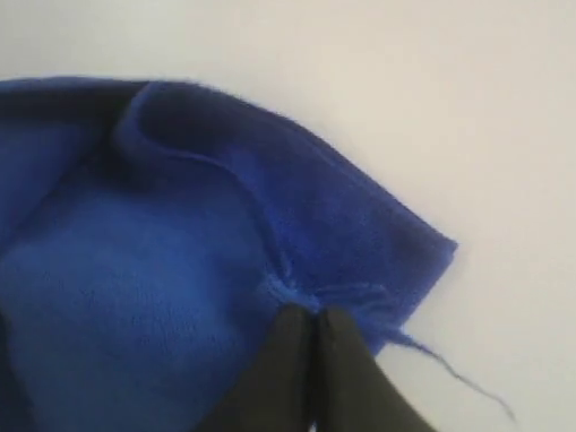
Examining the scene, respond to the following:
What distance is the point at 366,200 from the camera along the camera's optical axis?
236 millimetres

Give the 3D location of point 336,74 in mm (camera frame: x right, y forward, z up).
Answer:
(22, 254, 65)

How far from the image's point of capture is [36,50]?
0.937 ft

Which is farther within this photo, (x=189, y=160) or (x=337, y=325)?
(x=189, y=160)

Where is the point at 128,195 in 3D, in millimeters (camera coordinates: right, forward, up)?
(-66, 234, 9)

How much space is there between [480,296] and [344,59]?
4.76 inches

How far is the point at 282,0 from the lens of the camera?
266 mm

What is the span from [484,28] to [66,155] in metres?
0.189

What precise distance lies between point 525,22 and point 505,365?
14.8cm

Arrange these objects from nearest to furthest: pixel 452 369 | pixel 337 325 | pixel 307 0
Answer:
pixel 337 325
pixel 452 369
pixel 307 0

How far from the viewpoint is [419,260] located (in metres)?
0.228

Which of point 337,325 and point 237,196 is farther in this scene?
point 237,196

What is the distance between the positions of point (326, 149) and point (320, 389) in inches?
6.37

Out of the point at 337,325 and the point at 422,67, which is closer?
the point at 337,325

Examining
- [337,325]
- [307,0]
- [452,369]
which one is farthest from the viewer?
[307,0]

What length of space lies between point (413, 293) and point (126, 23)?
0.624 ft

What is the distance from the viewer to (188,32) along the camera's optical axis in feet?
0.892

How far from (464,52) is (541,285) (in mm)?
106

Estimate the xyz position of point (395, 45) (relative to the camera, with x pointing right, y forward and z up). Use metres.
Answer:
(0.049, 0.251, 0.078)

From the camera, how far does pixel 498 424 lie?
0.218m

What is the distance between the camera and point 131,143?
9.30 inches

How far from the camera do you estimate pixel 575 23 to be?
23.8cm

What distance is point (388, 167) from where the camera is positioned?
0.242 metres
